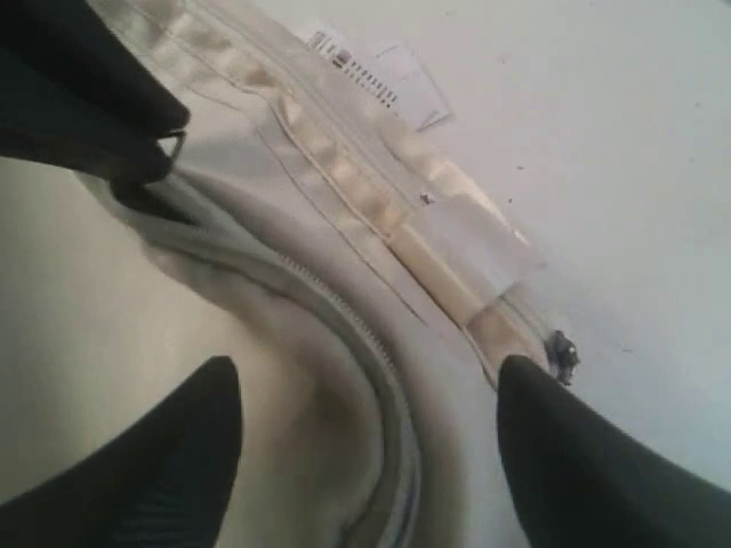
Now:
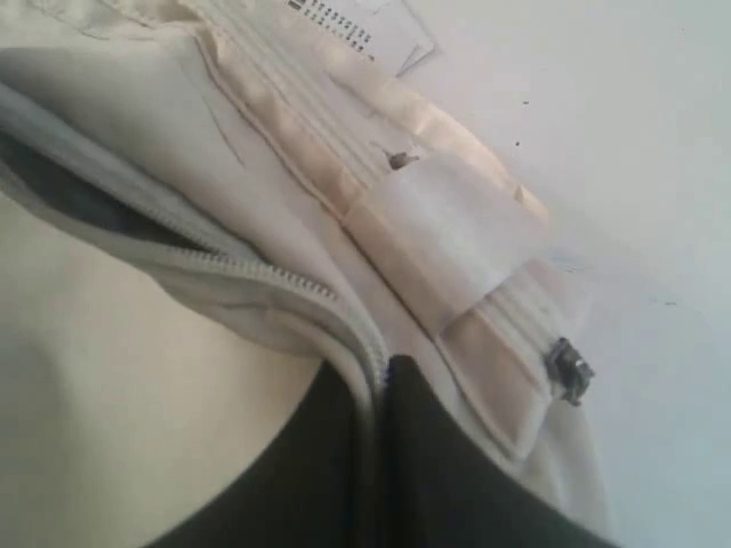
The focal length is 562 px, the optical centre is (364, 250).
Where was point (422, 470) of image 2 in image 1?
on the gripper
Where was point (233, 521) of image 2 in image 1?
on the gripper
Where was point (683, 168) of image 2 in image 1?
[654, 248]
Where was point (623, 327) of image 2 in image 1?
[590, 377]
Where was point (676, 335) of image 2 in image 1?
[635, 390]
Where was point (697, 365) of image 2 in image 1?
[650, 420]
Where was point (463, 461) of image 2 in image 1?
on the gripper
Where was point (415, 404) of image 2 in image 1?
on the gripper
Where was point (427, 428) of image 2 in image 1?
on the gripper
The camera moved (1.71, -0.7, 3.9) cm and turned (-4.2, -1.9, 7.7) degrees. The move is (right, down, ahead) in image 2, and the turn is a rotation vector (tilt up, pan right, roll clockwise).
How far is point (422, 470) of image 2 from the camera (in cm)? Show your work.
Match in image 1: it moves with the camera, so can't triangulate
Estimated depth ~ 7.5 cm
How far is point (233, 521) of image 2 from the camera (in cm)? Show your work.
Match in image 1: it moves with the camera, so can't triangulate
Estimated depth ~ 6.3 cm
